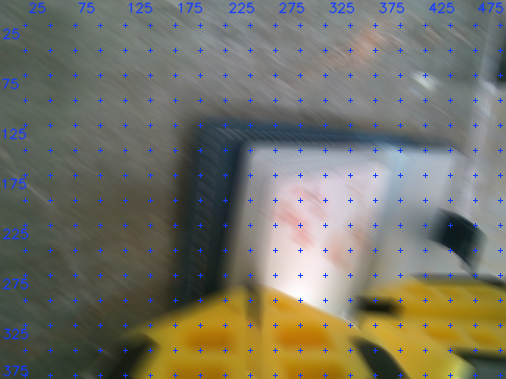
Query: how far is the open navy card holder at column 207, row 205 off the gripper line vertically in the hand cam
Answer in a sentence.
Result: In the tool frame, the up-or-down offset from the tool line to the open navy card holder at column 207, row 205 is 3.3 cm up.
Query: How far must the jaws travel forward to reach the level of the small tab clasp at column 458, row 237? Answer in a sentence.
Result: Along the gripper's pointing direction, the small tab clasp at column 458, row 237 lies ahead of the fingertips by 7.7 cm.
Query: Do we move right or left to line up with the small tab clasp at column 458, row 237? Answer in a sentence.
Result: The small tab clasp at column 458, row 237 is positioned to the gripper's right.
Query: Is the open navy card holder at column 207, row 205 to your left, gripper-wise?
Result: yes
